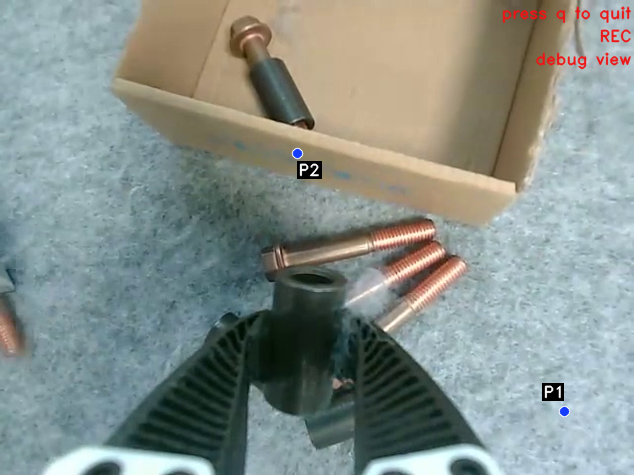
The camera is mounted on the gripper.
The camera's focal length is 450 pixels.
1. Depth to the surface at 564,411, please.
~177mm
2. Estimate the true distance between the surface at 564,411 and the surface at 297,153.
~145mm
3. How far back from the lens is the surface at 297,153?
~168mm
